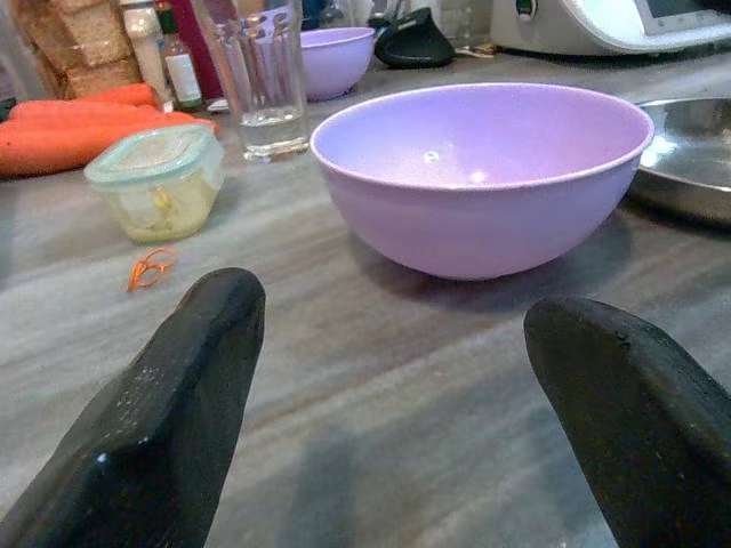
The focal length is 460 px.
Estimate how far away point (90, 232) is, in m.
0.305
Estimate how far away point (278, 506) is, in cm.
13.5
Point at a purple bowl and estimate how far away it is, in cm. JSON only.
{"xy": [479, 170], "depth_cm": 26.1}
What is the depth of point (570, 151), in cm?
23.0
